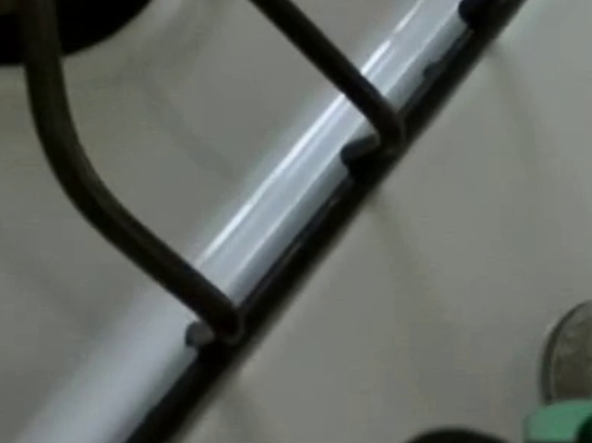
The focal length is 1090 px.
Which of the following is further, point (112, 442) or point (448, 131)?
point (448, 131)

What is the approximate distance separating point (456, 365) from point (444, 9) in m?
0.098

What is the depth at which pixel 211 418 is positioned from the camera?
0.813ft

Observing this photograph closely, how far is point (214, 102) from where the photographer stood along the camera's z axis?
280 millimetres

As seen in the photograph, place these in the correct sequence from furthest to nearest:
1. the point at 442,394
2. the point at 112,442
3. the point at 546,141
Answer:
the point at 546,141
the point at 442,394
the point at 112,442

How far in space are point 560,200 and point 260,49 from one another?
3.51 inches

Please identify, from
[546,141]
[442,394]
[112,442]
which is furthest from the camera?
[546,141]

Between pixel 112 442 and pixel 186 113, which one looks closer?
pixel 112 442

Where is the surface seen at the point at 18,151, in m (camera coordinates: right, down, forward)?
(-0.061, -0.015, 0.262)

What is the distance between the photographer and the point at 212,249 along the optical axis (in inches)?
10.69

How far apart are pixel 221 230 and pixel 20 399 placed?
6.0 centimetres

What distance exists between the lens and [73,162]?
215mm

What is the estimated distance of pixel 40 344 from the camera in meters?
0.257

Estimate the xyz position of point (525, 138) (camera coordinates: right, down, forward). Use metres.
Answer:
(0.062, -0.023, 0.290)

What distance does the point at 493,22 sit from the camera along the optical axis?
290 mm

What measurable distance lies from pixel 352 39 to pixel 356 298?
7.4 centimetres

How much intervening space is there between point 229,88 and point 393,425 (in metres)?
0.094

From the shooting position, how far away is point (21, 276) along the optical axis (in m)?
0.258

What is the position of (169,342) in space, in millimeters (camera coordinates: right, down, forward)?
(-28, 28, 259)

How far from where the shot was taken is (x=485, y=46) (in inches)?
11.37

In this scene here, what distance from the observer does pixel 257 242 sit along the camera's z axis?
27.1cm

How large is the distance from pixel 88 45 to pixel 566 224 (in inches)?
5.11
